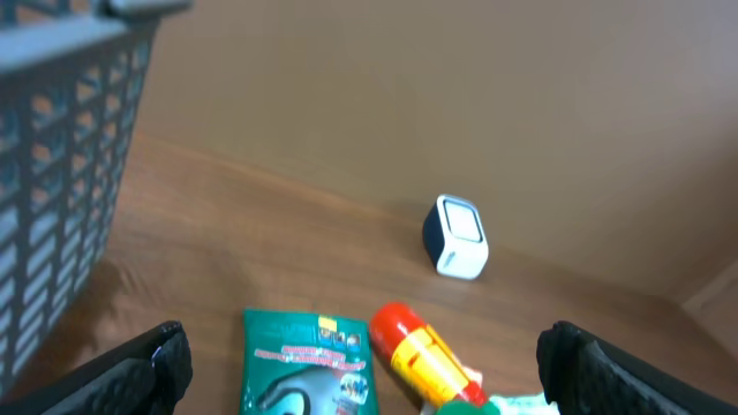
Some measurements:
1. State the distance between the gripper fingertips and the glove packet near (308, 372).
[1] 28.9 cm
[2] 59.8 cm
[1] 28.9 cm
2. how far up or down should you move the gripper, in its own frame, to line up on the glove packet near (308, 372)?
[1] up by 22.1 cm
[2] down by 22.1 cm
[2] down by 22.1 cm
